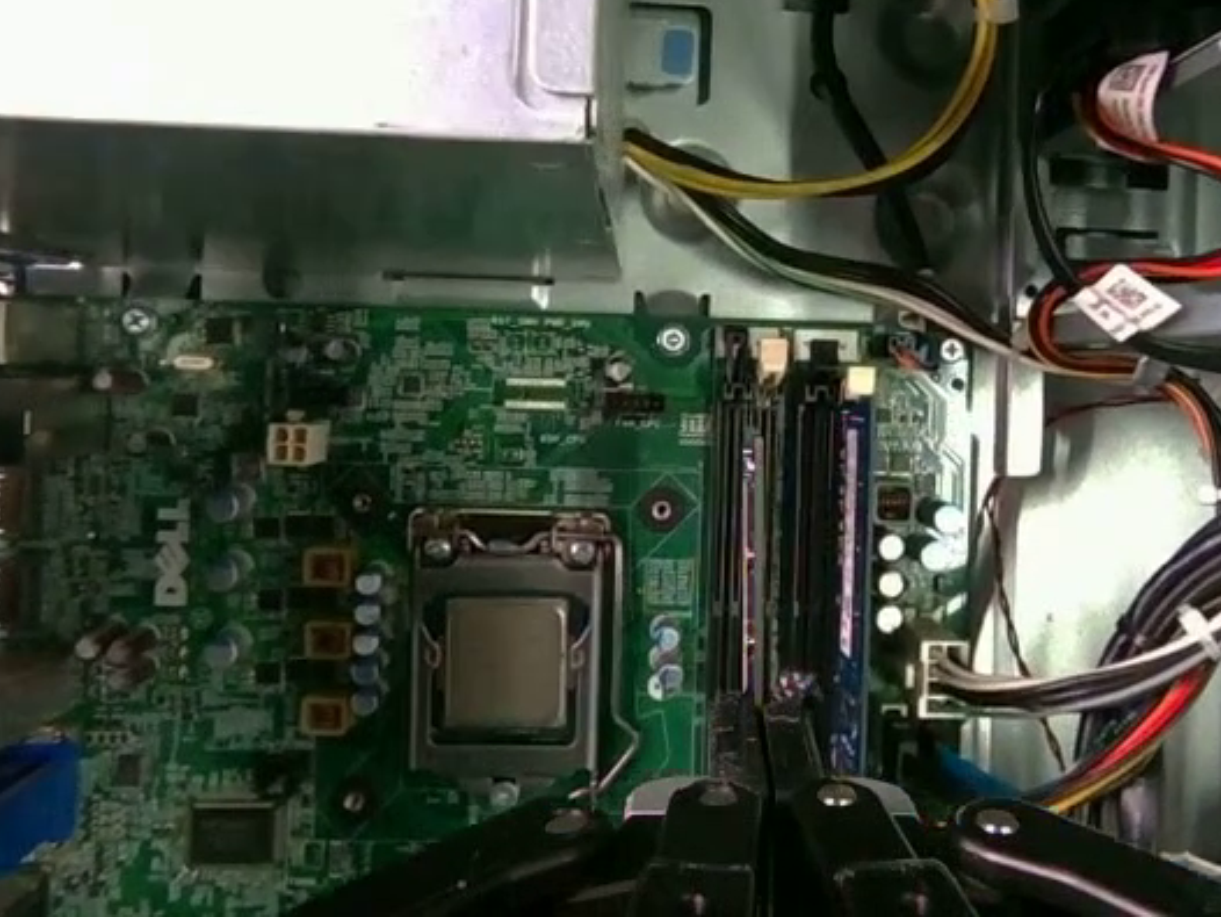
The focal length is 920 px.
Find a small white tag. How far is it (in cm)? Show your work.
Position in the image: (1126, 302)
Endpoints: (1101, 281), (1153, 328)
Apparent size = sqrt((1153 - 1101)**2 + (328 - 281)**2) = 70 px
Physical size ~ 1.3 cm
Depth = focal length * physical size / apparent size = 920 * 1.3 / 70 = 17.1 cm
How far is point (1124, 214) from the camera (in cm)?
25.0
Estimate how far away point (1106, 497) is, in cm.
26.0
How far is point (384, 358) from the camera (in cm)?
23.1
